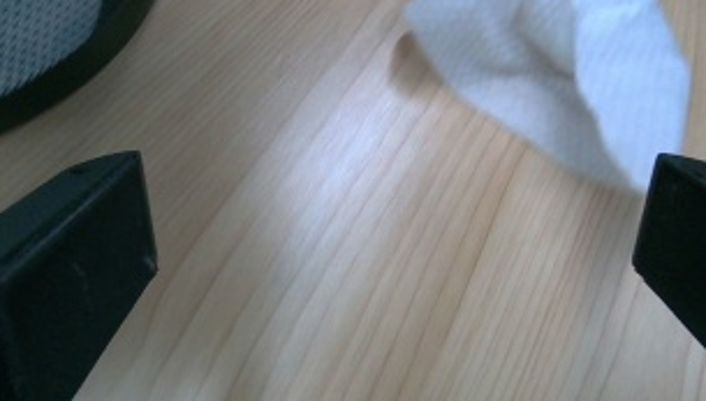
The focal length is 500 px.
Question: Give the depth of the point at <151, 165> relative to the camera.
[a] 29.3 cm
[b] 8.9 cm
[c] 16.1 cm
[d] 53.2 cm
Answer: [c] 16.1 cm

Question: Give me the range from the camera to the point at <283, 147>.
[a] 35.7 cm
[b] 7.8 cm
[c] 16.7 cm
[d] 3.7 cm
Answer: [c] 16.7 cm

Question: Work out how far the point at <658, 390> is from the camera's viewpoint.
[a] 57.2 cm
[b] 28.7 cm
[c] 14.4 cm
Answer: [c] 14.4 cm

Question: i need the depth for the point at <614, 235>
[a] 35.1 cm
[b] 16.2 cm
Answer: [b] 16.2 cm

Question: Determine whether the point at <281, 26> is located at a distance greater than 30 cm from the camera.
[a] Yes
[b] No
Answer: [b] No

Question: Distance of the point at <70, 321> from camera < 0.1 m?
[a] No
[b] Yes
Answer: [b] Yes

